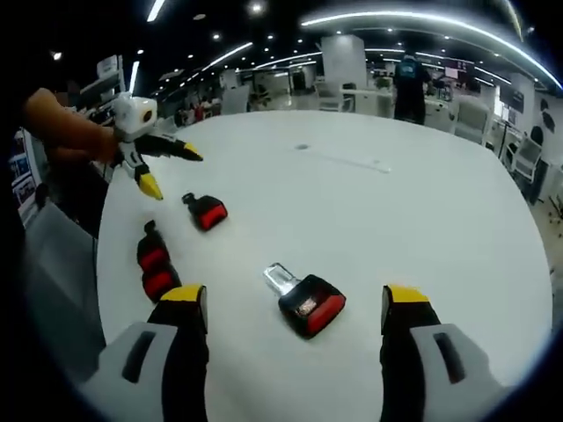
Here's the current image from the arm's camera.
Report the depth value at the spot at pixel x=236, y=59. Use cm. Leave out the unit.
451.0

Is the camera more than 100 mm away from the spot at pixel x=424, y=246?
yes

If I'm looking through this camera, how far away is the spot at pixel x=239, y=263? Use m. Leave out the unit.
0.228

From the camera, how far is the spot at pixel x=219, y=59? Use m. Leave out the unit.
4.378

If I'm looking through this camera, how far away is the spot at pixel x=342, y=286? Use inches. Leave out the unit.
7.2

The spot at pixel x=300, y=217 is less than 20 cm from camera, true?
no

